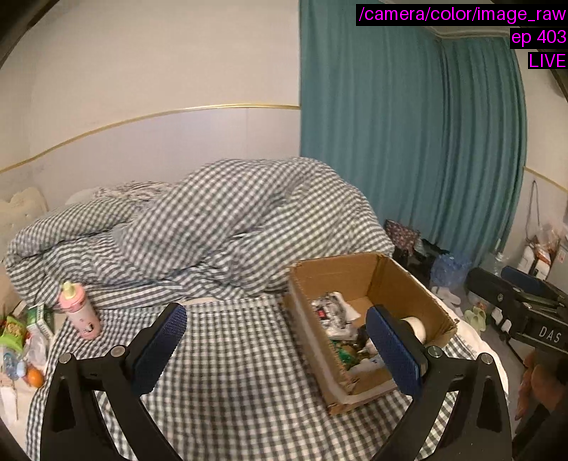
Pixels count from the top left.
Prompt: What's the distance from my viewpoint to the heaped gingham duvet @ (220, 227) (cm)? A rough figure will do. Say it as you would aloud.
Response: fifty centimetres

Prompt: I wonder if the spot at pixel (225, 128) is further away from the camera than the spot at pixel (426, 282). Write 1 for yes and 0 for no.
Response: 0

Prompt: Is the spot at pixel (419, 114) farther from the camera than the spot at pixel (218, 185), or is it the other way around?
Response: the spot at pixel (419, 114)

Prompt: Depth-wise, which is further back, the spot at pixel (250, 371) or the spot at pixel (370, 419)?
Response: the spot at pixel (250, 371)

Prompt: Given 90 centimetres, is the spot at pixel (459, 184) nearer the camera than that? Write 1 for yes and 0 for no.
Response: 0

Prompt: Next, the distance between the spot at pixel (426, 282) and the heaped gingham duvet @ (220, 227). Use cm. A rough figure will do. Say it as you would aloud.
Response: one hundred sixty-three centimetres

